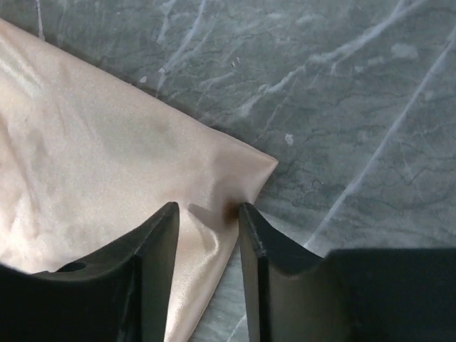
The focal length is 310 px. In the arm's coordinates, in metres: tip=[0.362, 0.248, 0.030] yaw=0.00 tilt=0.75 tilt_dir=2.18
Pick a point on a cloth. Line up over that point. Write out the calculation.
Cloth: pixel (82, 152)
Going straight down, the gripper lands at: (218, 201)
Offset right in the picture: about -0.097 m
Offset up in the picture: about 0.015 m
Picture right, in the arm's axes = (cos(yaw), sin(yaw)) = (cos(0.00), sin(0.00)) = (1.000, 0.000)
Picture up, in the arm's axes = (-sin(yaw), cos(yaw)) = (0.000, 1.000)
Move = offset right * picture right + offset up * picture up = -0.097 * (1.000, 0.000) + 0.015 * (0.000, 1.000) = (-0.097, 0.015) m
Target = tip + move = (0.362, 0.248) + (-0.097, 0.015) = (0.265, 0.263) m
Length of the move = sqrt((-0.097)^2 + 0.015^2) = 0.098 m
Lined up to begin with (within 0.02 m)? 0.098 >= 0.02, so no
